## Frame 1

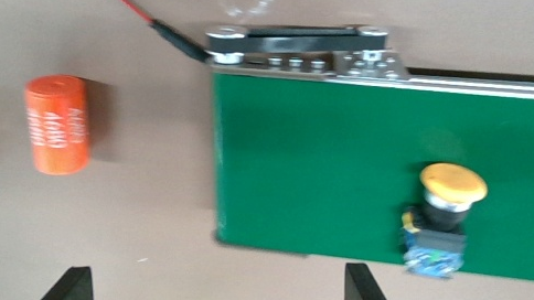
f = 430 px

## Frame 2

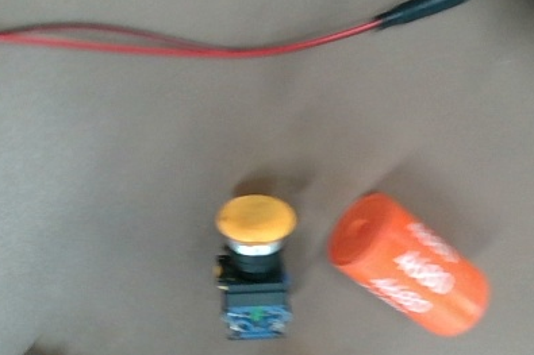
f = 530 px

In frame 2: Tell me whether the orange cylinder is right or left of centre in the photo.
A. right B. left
A

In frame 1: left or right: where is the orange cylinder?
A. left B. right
A

